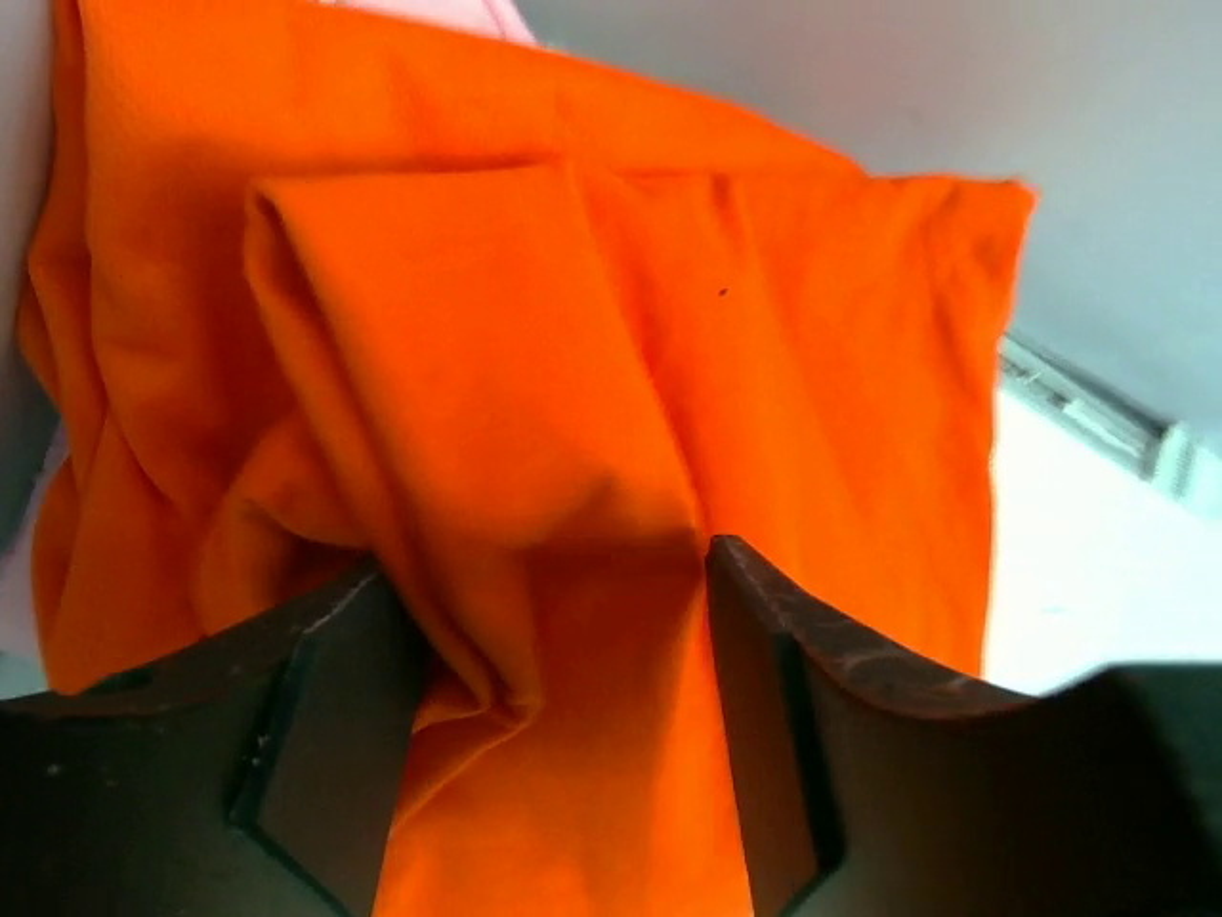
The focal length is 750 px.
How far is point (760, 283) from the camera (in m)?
0.177
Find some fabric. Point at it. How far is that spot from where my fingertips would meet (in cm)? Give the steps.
Where the fingertips would meet: at (569, 550), depth: about 14.9 cm
Fabric: at (506, 319), depth: about 13.0 cm
Forward = object depth - fingertip depth = 13.0 - 14.9 = -1.9 cm
Right of the fingertips: about -1.0 cm
Down from the fingertips: about -4.2 cm
Total distance = sqrt(forward^2 + right^2 + down^2) = sqrt((-1.9)^2 + (-1.0)^2 + (-4.2)^2) = 4.7 cm
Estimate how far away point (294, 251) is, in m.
0.118
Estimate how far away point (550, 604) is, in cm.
13.3
